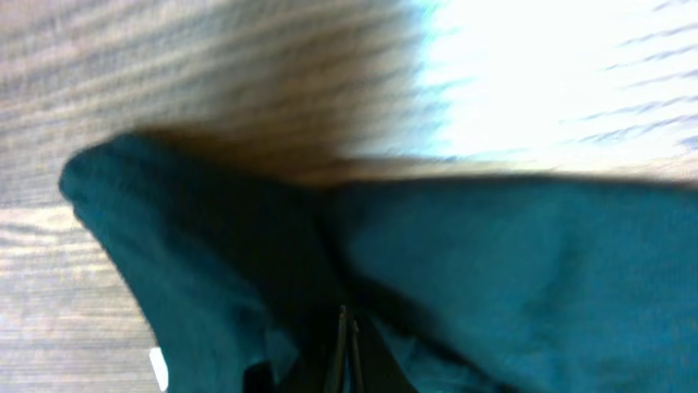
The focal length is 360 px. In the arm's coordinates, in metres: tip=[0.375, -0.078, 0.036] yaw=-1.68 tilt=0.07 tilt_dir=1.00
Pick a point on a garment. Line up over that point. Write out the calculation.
Garment: pixel (517, 278)
Where the gripper would land: (355, 245)
Gap right in the picture ≈ 0.061 m
Gap up in the picture ≈ -0.010 m
Picture right, in the arm's axes = (cos(yaw), sin(yaw)) = (cos(-1.68), sin(-1.68)) = (-0.109, -0.994)
Picture up, in the arm's axes = (-sin(yaw), cos(yaw)) = (0.994, -0.109)
Move = gap right * picture right + gap up * picture up = 0.061 * (-0.109, -0.994) + (-0.010) * (0.994, -0.109) = (-0.017, -0.060) m
New position = tip + move = (0.375, -0.078) + (-0.017, -0.060) = (0.358, -0.138) m
Length of the move = sqrt((-0.017)^2 + (-0.060)^2) = 0.062 m
Lined up before moving (within 0.02 m)? 0.062 >= 0.02, so no
